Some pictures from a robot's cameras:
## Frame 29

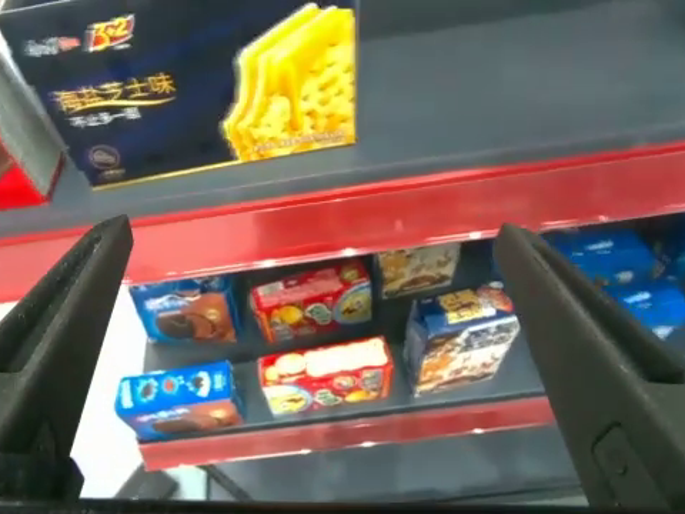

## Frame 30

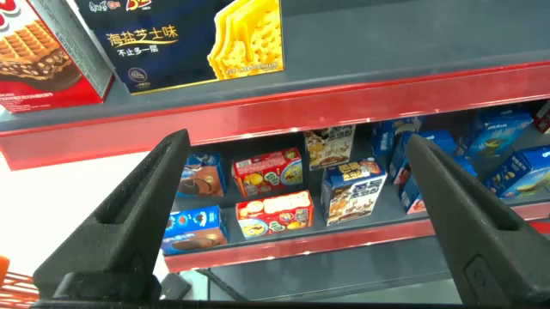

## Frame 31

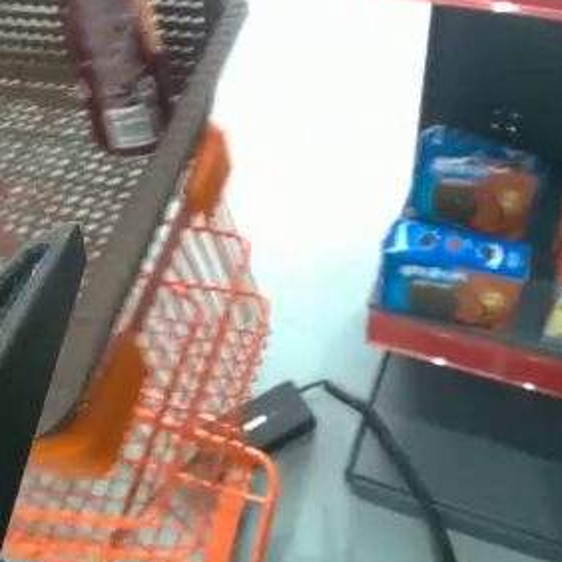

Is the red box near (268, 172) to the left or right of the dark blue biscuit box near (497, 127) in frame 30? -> left
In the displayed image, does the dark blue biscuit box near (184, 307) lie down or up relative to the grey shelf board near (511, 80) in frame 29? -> down
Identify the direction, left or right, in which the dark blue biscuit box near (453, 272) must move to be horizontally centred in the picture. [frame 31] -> left
